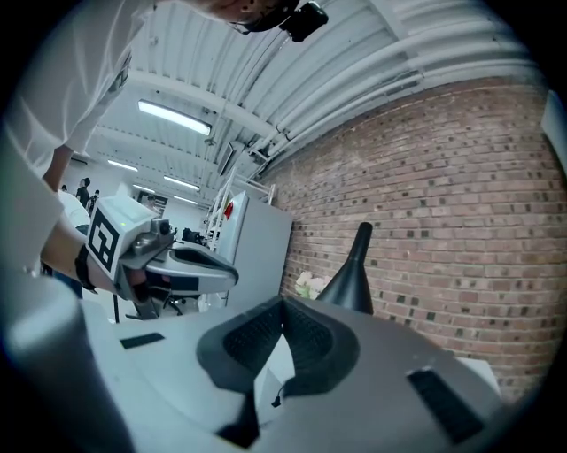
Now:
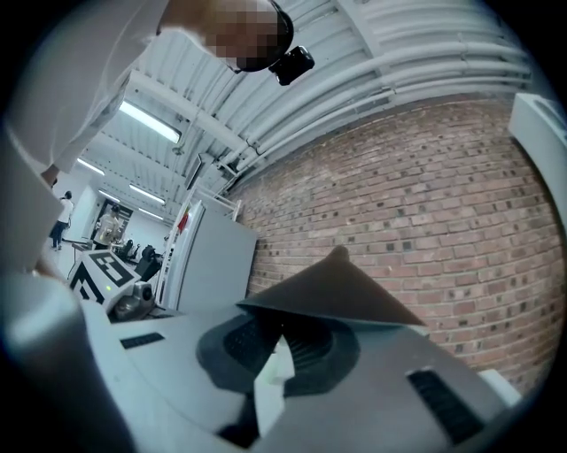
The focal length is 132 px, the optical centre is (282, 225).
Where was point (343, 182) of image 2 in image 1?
[372, 170]
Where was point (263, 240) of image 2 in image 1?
[298, 222]
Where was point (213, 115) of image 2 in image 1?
[240, 104]
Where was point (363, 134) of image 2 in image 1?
[392, 120]
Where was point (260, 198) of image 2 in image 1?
[293, 182]
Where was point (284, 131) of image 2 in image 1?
[313, 117]
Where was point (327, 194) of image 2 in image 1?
[357, 181]
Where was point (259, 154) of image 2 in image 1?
[289, 139]
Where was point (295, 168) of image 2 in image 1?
[326, 153]
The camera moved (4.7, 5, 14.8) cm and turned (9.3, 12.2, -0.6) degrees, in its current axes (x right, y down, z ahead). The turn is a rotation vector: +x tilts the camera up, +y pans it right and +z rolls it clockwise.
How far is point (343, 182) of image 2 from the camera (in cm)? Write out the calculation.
Same point in image 1: (372, 170)
Lens distortion: too large to triangulate
Estimated depth ≈ 86.8 cm
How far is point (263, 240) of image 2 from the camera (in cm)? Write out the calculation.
Same point in image 1: (298, 222)
Lens distortion: small
Corrected for the turn = (298, 222) rotated by (-9.3, -12.2, 0.6) degrees = (270, 244)
Shift in x = 270 - 263 = 7 px, too small to triangulate
Estimated depth ≈ 120.4 cm
